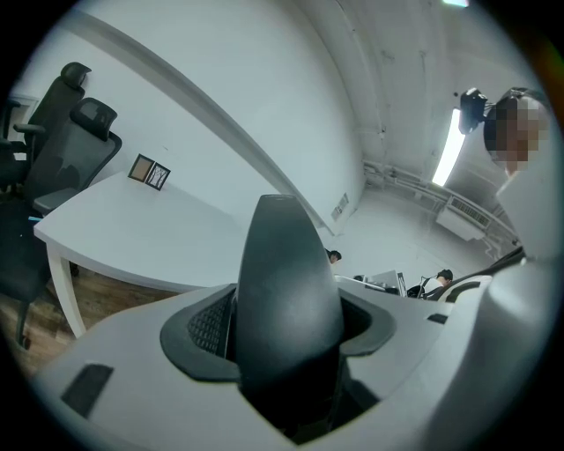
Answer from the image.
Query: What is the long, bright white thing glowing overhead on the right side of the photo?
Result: It is a ceiling light.
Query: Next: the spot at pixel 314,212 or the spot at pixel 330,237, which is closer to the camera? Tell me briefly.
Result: Closer: the spot at pixel 314,212
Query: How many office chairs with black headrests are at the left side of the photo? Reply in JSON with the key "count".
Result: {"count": 2}
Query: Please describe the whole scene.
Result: This is a wide, fisheye view of a white-walled room that looks like an office, with a dark gripper part standing in the middle foreground. A white table and black mesh chairs are on the left, over a wooden floor. A person with a blurred face is at the upper right, and other people can be seen further back under exposed ceiling pipes.
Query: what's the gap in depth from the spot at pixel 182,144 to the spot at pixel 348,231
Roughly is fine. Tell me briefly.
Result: 2.0 metres behind.
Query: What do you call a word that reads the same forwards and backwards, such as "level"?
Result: A word that reads the same in both directions is called a palindrome.
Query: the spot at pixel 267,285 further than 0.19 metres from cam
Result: no
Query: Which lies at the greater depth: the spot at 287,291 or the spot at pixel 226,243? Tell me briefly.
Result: The farther one is the spot at pixel 226,243.
